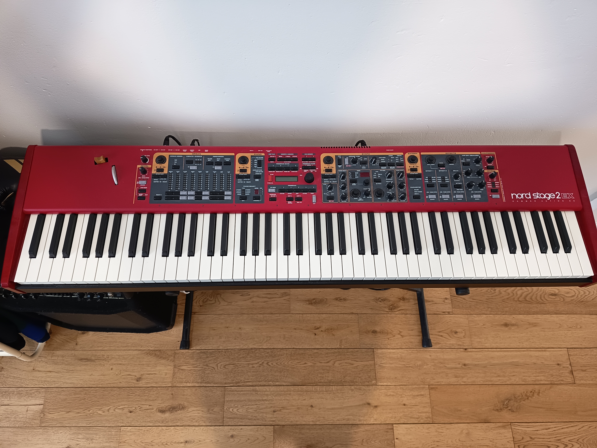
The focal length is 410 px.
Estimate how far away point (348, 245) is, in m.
0.91
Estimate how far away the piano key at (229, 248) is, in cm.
90.4
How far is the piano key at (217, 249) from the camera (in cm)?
90.8
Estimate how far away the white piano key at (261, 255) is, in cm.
90.6
